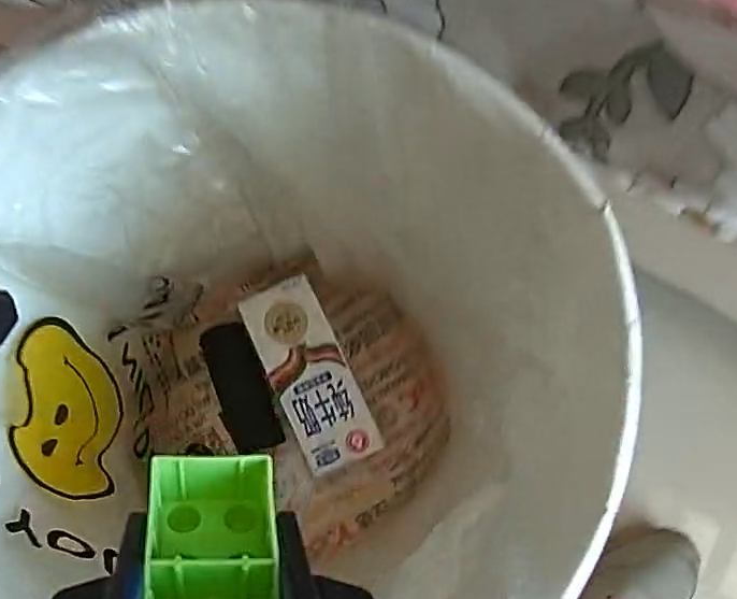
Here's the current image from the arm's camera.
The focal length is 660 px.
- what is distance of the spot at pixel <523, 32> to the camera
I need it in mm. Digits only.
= 158
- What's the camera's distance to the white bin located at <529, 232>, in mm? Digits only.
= 205
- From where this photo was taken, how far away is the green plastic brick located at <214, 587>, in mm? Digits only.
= 95
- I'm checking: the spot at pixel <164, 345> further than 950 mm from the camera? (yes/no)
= No
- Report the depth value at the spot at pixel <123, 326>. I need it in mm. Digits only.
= 353
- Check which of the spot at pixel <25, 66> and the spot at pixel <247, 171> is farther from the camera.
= spot at pixel <247, 171>
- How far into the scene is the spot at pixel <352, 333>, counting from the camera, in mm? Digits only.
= 428
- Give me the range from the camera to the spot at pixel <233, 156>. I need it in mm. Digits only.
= 267
